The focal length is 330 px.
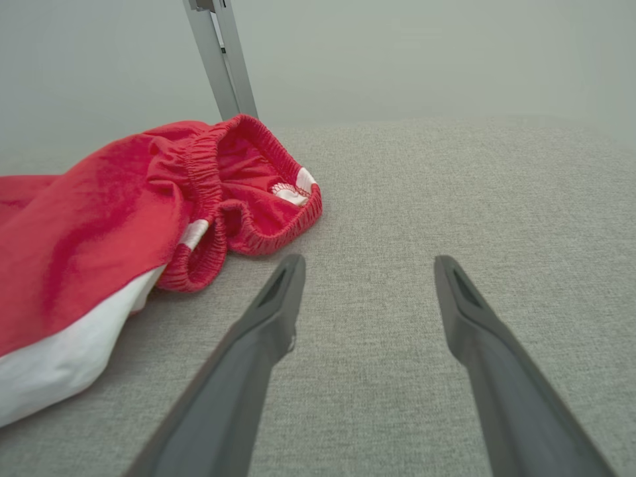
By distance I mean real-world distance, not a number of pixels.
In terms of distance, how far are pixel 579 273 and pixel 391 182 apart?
0.14 meters

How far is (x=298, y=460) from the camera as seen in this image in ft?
0.43

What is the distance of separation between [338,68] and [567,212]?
0.51 metres

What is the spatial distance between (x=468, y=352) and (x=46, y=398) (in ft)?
0.60

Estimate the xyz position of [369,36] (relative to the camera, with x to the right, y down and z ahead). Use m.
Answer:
(0.091, -0.359, 0.566)

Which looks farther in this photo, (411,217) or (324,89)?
(324,89)

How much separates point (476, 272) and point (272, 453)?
13.9 cm

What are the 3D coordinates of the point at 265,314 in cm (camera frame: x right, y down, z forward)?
(-1.3, 1.9, 8.4)

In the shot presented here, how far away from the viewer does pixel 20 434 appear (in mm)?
156

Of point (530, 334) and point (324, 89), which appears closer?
point (530, 334)

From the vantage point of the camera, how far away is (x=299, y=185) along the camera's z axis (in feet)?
0.79

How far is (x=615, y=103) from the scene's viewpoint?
0.59 m

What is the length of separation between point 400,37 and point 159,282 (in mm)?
586

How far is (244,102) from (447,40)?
1.315 ft

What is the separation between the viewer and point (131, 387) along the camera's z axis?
0.536 ft

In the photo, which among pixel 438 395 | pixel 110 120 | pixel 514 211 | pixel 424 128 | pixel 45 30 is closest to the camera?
pixel 438 395

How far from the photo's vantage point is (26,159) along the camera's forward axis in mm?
402

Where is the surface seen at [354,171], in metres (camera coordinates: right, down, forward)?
(0.032, -0.059, 0.283)

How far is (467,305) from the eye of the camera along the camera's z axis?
0.08 meters

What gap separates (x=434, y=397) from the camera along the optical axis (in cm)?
13.9

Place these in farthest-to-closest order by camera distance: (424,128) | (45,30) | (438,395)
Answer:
(45,30)
(424,128)
(438,395)

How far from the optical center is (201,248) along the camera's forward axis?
198mm

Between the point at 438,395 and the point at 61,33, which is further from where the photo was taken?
the point at 61,33
